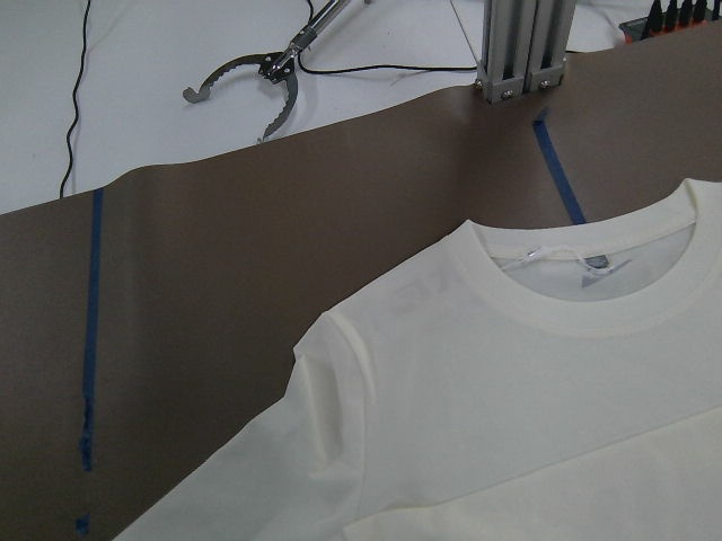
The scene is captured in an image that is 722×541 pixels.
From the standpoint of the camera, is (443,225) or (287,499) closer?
(287,499)

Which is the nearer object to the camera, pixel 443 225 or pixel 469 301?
pixel 469 301

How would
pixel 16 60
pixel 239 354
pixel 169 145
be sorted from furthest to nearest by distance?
pixel 16 60 > pixel 169 145 > pixel 239 354

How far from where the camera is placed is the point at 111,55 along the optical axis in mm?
735

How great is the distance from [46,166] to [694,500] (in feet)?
2.442

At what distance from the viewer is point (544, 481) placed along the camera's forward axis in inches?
12.85

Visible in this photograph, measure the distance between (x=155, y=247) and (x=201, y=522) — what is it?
0.743 ft

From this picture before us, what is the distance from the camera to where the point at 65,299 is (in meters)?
0.445

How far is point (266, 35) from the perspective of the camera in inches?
27.56

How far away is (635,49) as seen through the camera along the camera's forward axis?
0.459 m

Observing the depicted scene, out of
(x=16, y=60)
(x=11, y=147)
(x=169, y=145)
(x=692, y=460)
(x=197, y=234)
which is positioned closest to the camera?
(x=692, y=460)

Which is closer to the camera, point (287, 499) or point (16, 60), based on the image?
point (287, 499)

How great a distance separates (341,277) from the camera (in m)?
0.411

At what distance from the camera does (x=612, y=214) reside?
1.299 ft

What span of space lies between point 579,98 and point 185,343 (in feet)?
1.260

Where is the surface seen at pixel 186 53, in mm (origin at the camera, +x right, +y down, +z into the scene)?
(-239, -294, 711)

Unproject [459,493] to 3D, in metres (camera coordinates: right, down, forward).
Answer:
(0.062, 0.143, 0.331)

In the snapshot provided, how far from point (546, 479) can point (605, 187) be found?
0.734 ft

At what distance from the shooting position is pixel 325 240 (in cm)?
42.7

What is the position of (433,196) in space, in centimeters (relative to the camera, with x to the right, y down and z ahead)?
(5.9, -5.9, 42.8)

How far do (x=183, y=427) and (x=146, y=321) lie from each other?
0.313ft

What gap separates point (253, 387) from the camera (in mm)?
384

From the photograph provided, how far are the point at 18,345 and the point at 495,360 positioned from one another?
0.385 meters
